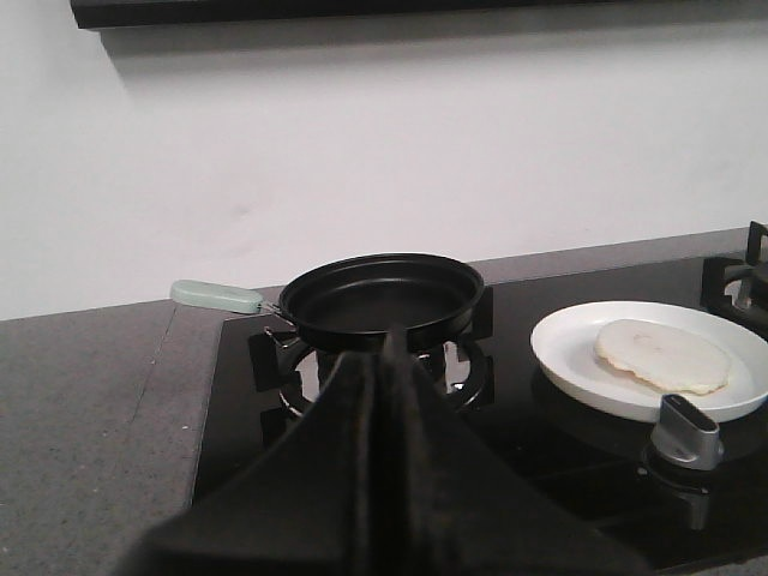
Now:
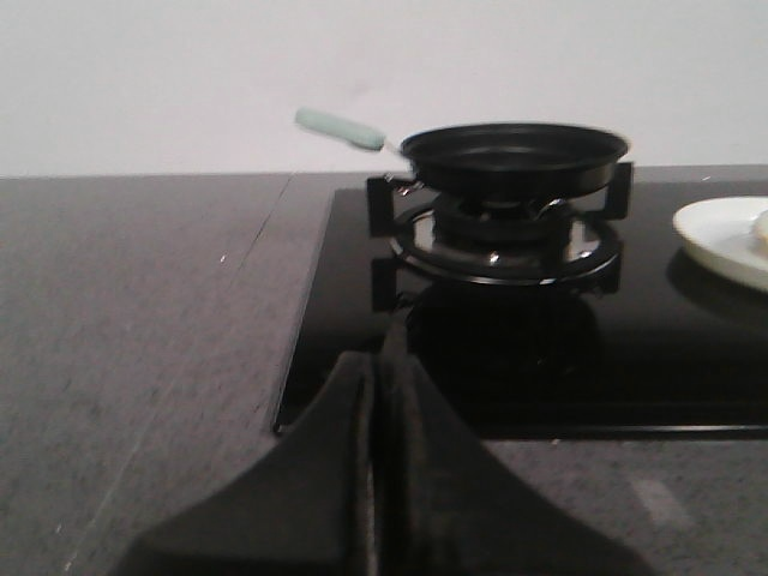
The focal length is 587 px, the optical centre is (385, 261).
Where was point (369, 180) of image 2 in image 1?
[250, 339]
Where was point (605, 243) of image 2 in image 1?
[475, 367]
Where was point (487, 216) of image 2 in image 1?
hidden
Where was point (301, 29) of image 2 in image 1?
[172, 166]
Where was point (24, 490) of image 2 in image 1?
out of view
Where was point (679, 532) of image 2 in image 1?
out of view
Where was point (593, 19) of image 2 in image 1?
[446, 138]
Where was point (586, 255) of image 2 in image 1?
[459, 386]
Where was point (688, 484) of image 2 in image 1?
out of view
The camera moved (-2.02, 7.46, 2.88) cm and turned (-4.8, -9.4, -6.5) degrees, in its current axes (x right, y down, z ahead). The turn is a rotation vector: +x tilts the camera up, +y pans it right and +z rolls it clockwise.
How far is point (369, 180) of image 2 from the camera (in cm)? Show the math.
Same point in image 1: (250, 339)
Lens distortion: small
Without the rotation = (250, 339) rotated by (4.8, 9.4, 6.5) degrees = (344, 278)
Parallax in y = 278 - 180 = 98 px
Pixels from centre = 278 - 261 = 17 px
Depth = (focal length * move down - pixels from centre * move ahead) / parallax = (587 * 7.46 - 17 * 2.88) / 98 = (4379.02 - 48.96) / 98 = 4330.06 / 98 = 44.2 cm
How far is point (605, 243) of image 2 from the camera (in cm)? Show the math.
Same point in image 1: (475, 367)
Lens distortion: small
Without the rotation = (475, 367) rotated by (4.8, 9.4, 6.5) degrees = (565, 335)
Parallax in y = 335 - 243 = 92 px
Pixels from centre = 335 - 261 = 74 px
Depth = (focal length * move down - pixels from centre * move ahead) / parallax = (587 * 7.46 - 74 * 2.88) / 92 = (4379.02 - 213.12) / 92 = 4165.9 / 92 = 45.3 cm
